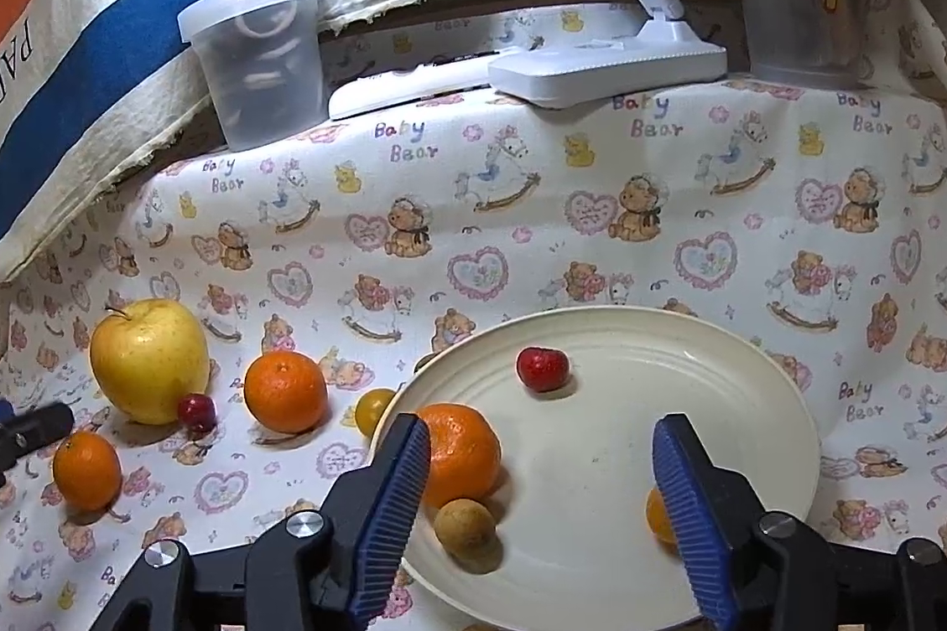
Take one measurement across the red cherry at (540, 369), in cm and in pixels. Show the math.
Actual span ≈ 2.8 cm
Opposite edges: (516, 369), (569, 369)
Span in pixels = 569 - 516 = 53 px
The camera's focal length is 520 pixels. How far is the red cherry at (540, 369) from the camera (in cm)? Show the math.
Depth = focal length × actual span / span in pixels = 520 × 2.8 / 53 = 27.5 cm
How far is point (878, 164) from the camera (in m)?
0.25
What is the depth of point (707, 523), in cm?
7.8
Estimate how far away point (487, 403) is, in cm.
26.8
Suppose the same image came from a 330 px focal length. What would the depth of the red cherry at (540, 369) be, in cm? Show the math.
Depth = focal length × actual span / span in pixels = 330 × 2.8 / 53 = 17.4 cm
